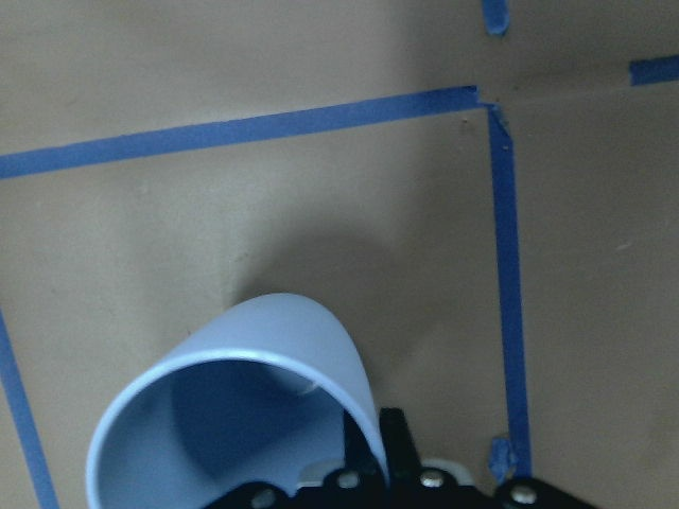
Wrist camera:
Question: depth from camera for point <546, 163>
Roughly is fine. Reply in plain English.
Answer: It's about 8 in away.

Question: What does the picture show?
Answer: It shows a light blue cup at a black gripper, above a greyish-tan surface marked with blue tape.

Question: Tell me which of point <429, 432> and the blue cup near <265, 350> sits nearer to the lens. Reply in plain English.
Answer: The blue cup near <265, 350> is the nearer one.

Question: From the camera, how far is point <608, 77>? Roughly is fine. Reply in plain English.
Answer: About 8 in from the camera.

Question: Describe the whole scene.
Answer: A light blue cup is at the lower left, with black gripper parts at its rim along the bottom edge. Beneath it is a plain greyish-tan surface marked with strips of blue tape. The cup is tilted so that part of its inside can be seen.

Question: Is the separation between point <497, 179> and the camera under 12 in?
Answer: yes

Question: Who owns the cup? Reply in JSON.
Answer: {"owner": null, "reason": "The photo can't show who owns the cup."}

